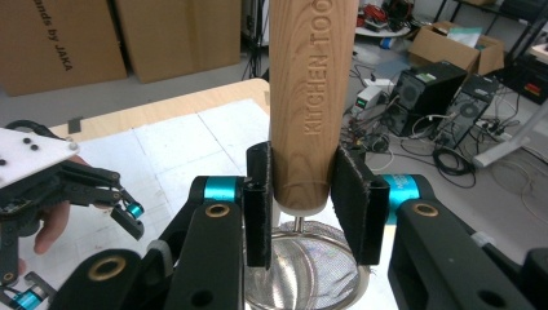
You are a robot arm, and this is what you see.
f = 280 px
Of the handle @ (x=312, y=97) and point (x=353, y=87), is the latter farther from the camera? Answer yes or no.
yes
Point (x=210, y=171) is how far from the handle @ (x=312, y=97), in cm? Tell me briefly.
The real-world distance between the handle @ (x=312, y=97) and point (x=210, y=171) is approximately 41.7 cm.
Determine the distance from point (x=406, y=94) to point (x=353, y=87). I need it in cm. Tell me briefly.
The segment joining point (x=406, y=94) and point (x=353, y=87) has a length of 61.5 cm.
Length of the straight line joining point (x=362, y=58) and point (x=45, y=62), in cm? Tell me briefly.
Point (x=362, y=58) and point (x=45, y=62) are 231.5 cm apart.
which one is more distant point (x=210, y=171) or point (x=73, y=184)
Tell me briefly.
Of the pair point (x=210, y=171) and point (x=73, y=184), the one farther out is point (x=210, y=171).
